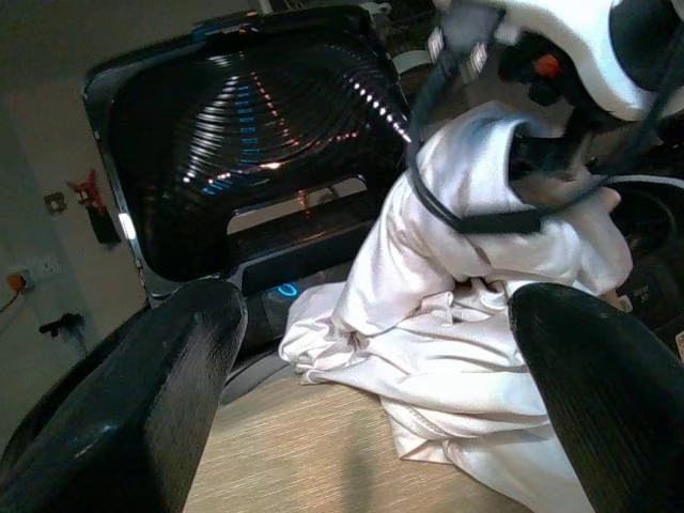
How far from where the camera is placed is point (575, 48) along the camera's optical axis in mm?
171

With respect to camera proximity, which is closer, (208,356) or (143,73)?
(208,356)

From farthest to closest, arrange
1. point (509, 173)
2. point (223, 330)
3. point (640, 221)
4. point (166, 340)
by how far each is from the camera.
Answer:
point (640, 221)
point (509, 173)
point (223, 330)
point (166, 340)

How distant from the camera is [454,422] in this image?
0.242 meters

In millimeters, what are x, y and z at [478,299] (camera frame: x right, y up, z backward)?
(79, -23, -257)

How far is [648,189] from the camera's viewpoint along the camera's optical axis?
15.04 inches

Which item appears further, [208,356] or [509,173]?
[509,173]

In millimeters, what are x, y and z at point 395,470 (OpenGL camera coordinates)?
(32, -130, -268)

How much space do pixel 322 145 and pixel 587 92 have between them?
0.497 metres

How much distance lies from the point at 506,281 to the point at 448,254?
38 mm

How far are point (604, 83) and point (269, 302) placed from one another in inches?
22.81

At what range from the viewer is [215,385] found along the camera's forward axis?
8.7 cm

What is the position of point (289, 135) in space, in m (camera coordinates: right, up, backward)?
(-0.081, 0.186, -0.646)

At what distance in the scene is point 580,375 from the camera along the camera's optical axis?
75 mm

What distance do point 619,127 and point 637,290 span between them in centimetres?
19.2

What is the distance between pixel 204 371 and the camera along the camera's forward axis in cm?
7.9

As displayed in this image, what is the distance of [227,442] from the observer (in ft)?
0.867

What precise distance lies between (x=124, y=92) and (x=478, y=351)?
66.4cm

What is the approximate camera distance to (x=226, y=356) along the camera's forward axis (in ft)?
0.306

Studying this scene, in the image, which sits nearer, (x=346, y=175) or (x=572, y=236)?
(x=572, y=236)

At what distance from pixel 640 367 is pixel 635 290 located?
0.324m

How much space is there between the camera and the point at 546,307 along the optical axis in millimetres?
87

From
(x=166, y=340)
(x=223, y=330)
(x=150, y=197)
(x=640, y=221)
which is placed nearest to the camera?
(x=166, y=340)
